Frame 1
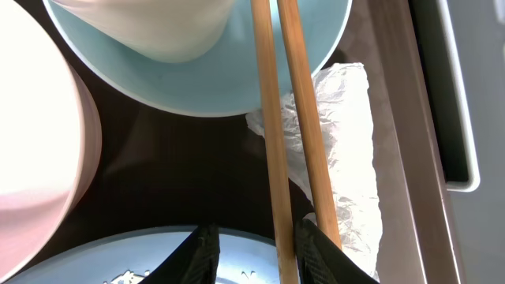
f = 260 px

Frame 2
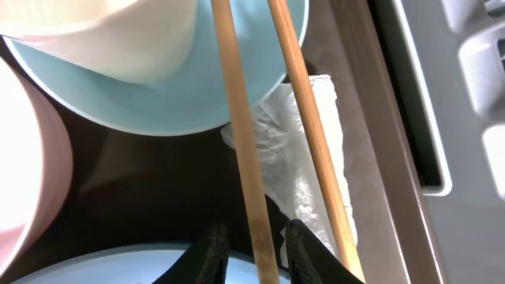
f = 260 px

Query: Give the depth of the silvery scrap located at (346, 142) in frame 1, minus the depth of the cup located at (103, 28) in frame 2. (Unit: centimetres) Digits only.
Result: 5.8
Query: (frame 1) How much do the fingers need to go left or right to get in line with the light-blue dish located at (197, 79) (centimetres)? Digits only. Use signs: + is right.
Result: -2.9
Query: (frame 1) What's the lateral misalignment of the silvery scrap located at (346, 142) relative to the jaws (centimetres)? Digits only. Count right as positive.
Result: 4.3
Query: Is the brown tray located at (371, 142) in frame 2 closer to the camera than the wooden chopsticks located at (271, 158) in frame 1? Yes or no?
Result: No
